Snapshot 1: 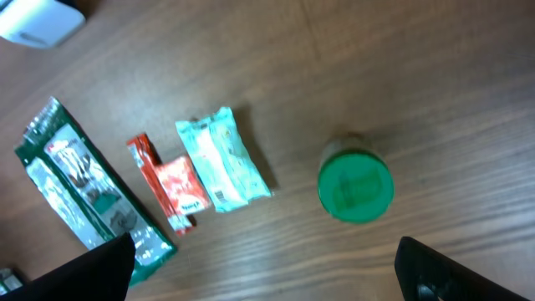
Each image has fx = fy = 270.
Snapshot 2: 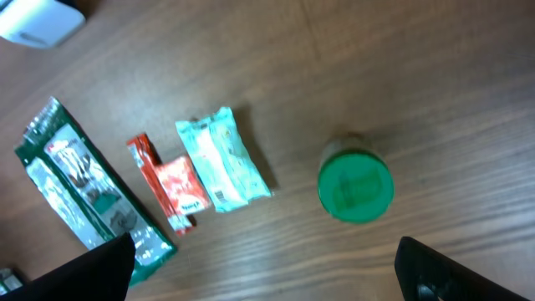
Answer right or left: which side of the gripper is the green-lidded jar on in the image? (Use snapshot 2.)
Right.

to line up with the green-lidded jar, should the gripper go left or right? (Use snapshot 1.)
Right.

